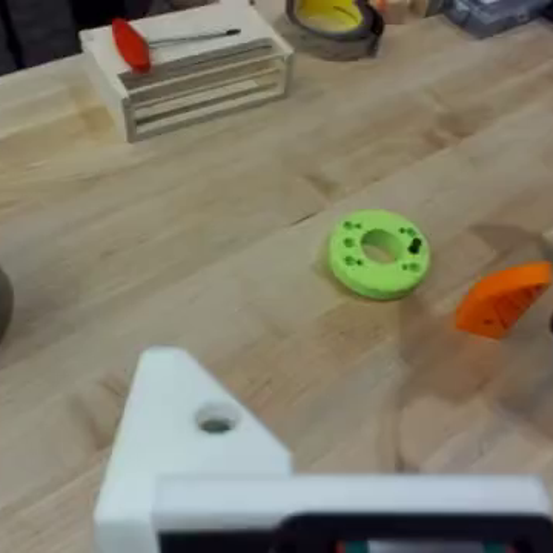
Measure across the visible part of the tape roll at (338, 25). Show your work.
Real span ~ 10.8 cm
Edges: (292, 29), (383, 29)
Span in pixels = 383 - 292 = 91 px
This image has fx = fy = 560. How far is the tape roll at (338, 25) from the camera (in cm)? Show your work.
Depth = focal length * real span / span in pixels = 560 * 10.8 / 91 = 66.5 cm
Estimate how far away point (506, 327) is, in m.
0.452
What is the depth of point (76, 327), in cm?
42.9
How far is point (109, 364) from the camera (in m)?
0.415
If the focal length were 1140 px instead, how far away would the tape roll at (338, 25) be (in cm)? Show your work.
Depth = focal length * real span / span in pixels = 1140 * 10.8 / 91 = 135.3 cm
